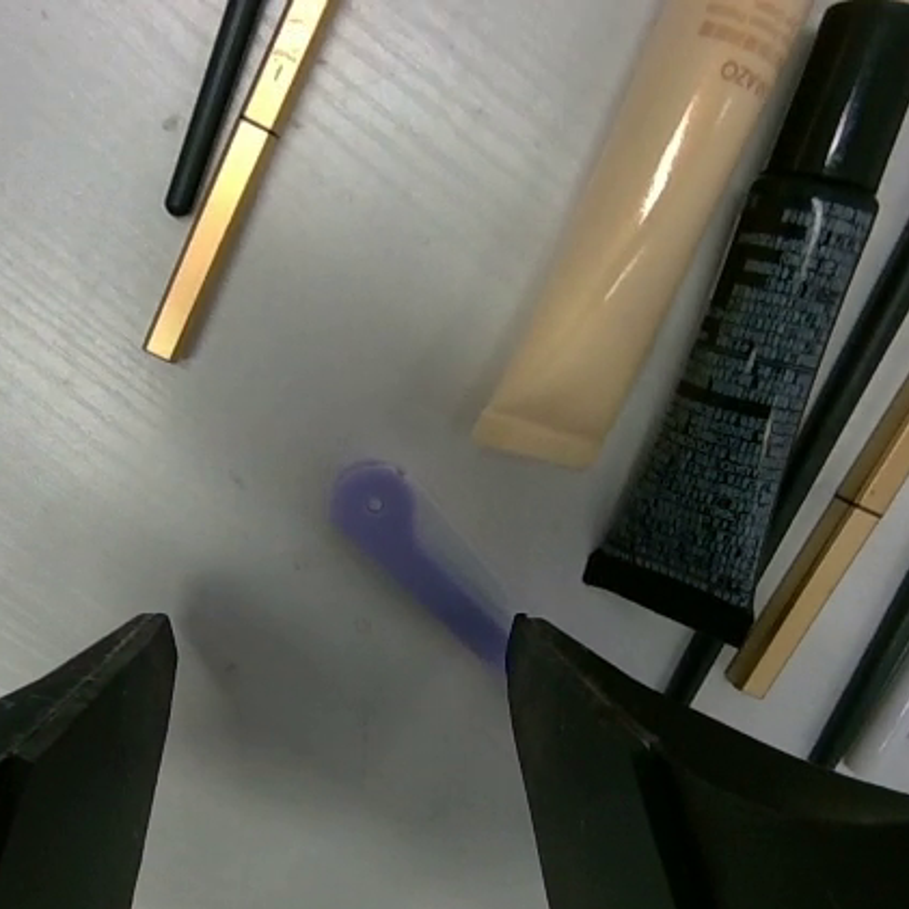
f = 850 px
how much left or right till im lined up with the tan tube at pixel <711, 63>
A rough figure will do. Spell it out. Five centimetres to the right.
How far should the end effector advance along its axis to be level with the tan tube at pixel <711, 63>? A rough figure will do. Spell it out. Four centimetres.
